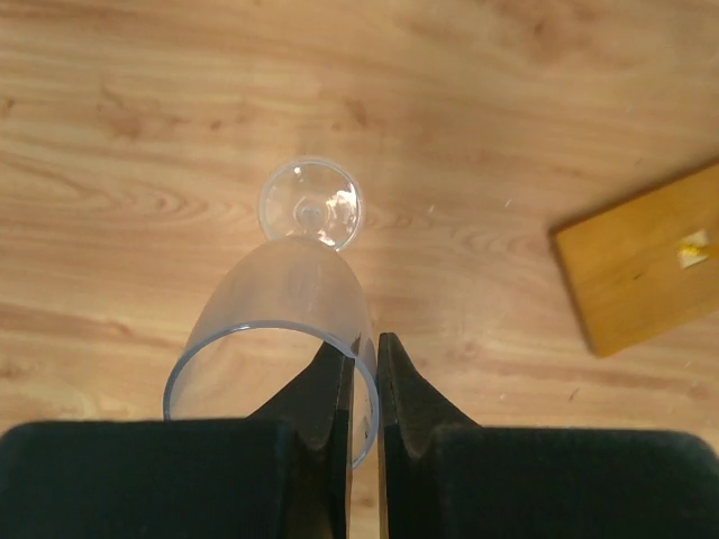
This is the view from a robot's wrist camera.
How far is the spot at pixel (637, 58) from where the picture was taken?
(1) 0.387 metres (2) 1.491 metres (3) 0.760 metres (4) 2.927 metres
(1) 0.387 metres

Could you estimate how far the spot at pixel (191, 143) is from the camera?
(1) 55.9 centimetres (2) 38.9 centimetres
(2) 38.9 centimetres

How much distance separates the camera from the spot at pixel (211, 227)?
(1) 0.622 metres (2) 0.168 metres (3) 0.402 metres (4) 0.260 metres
(3) 0.402 metres

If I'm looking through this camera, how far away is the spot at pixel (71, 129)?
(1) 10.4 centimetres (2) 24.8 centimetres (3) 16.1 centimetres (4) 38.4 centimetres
(4) 38.4 centimetres

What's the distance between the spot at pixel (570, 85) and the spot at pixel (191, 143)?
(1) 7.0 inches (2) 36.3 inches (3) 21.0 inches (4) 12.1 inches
(4) 12.1 inches

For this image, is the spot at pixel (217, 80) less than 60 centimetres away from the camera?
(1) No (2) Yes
(2) Yes

